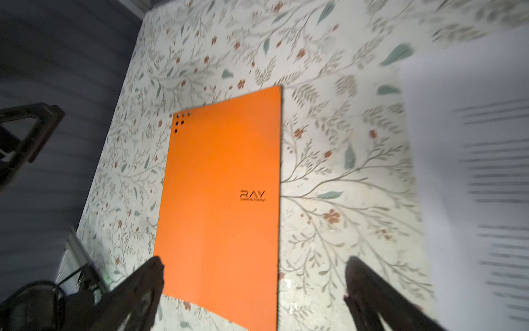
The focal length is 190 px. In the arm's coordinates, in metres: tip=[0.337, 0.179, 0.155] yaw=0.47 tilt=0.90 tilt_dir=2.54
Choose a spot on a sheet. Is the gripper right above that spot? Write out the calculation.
Sheet: pixel (465, 85)
Spot straight below the gripper: (318, 240)
Offset right in the picture ≈ 0.147 m
Offset up in the picture ≈ 0.131 m
Picture right, in the arm's axes = (cos(yaw), sin(yaw)) = (cos(0.47), sin(0.47)) = (0.892, 0.453)
Picture up, in the arm's axes = (-sin(yaw), cos(yaw)) = (-0.453, 0.892)
Move = offset right × picture right + offset up × picture up = 0.147 × (0.892, 0.453) + 0.131 × (-0.453, 0.892) = (0.072, 0.183) m
Target = tip + move = (0.337, 0.179) + (0.072, 0.183) = (0.409, 0.362) m
Distance to move = √(0.072² + 0.183²) = 0.197 m
Lined up (within 0.02 m)? 0.197 ≥ 0.02, so no
